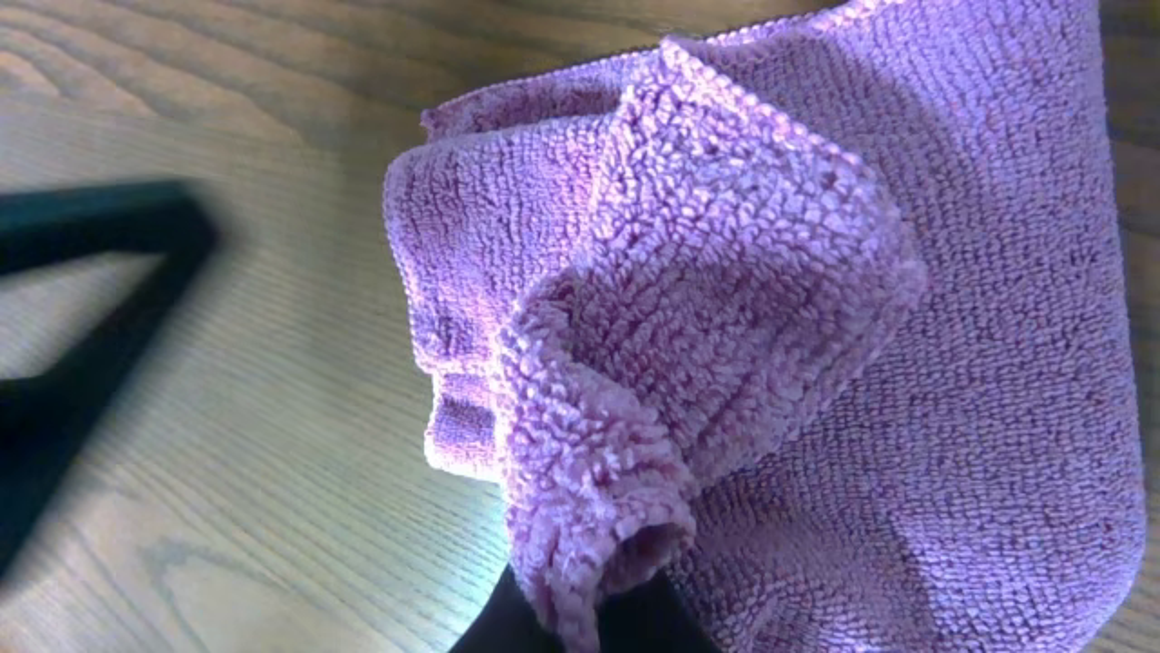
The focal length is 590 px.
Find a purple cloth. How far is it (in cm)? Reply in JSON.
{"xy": [754, 242], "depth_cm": 10.7}
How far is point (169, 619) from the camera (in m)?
0.29
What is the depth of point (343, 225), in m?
0.20
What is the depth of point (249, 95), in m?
0.21
